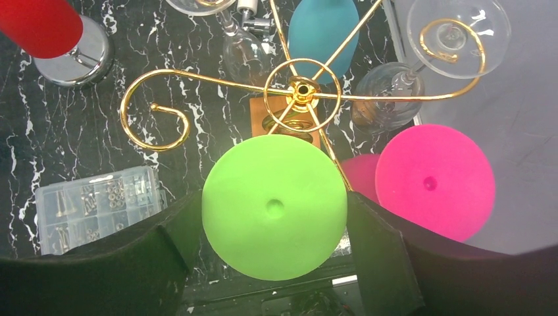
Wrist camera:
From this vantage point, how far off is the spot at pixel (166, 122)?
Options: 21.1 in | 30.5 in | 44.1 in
21.1 in
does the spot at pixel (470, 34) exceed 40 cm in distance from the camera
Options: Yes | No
No
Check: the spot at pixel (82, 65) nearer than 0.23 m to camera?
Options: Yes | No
No
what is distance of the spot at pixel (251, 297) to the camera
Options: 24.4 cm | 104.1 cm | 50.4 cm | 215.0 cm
50.4 cm
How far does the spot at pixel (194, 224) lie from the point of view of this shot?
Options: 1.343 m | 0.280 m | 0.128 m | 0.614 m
0.128 m
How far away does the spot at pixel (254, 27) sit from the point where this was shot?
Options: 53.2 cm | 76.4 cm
53.2 cm
